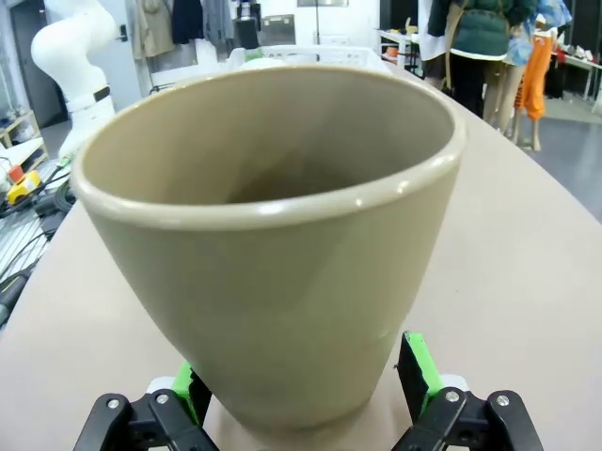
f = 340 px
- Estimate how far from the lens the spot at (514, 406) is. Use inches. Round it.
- 3 inches
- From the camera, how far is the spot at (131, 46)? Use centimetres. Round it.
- 305 centimetres
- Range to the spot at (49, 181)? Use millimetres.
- 627 millimetres
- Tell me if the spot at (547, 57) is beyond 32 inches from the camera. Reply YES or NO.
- YES
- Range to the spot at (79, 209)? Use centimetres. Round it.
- 35 centimetres
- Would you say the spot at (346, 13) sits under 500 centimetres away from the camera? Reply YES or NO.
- YES
